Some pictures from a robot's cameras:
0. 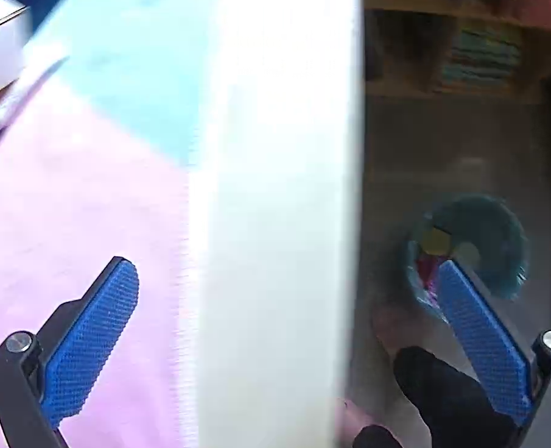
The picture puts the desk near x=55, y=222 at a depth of 7.5 inches.
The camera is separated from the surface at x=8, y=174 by 7.8 inches.
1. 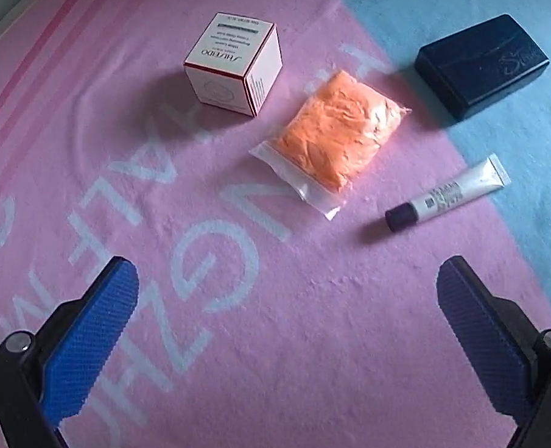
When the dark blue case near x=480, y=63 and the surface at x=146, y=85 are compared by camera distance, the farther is the surface at x=146, y=85.
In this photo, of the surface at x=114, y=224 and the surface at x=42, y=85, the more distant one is the surface at x=42, y=85.
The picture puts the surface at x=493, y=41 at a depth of 7.8 inches.
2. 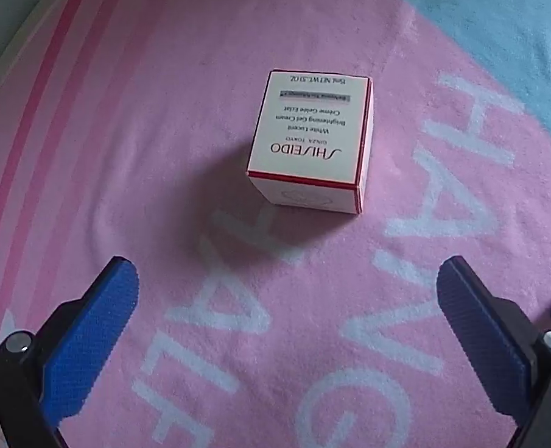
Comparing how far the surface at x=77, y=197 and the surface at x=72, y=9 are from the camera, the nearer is the surface at x=77, y=197.
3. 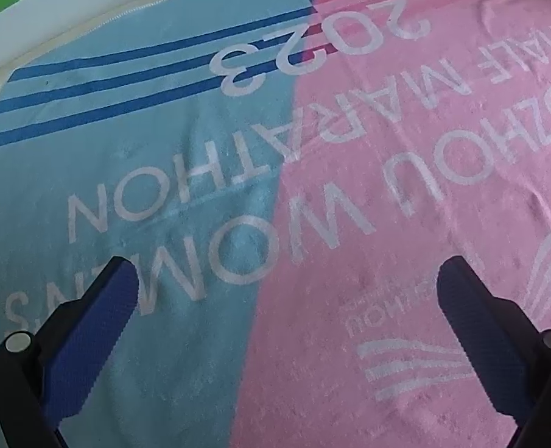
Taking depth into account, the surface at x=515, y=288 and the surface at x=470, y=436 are 4.0 inches apart.
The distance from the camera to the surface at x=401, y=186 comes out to 10.1 inches.
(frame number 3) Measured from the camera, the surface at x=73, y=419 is 8.5 inches away.
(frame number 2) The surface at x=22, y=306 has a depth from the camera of 7.6 inches.
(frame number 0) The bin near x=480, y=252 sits 28.8 inches from the camera.
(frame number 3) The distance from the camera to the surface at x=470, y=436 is 7.1 inches.
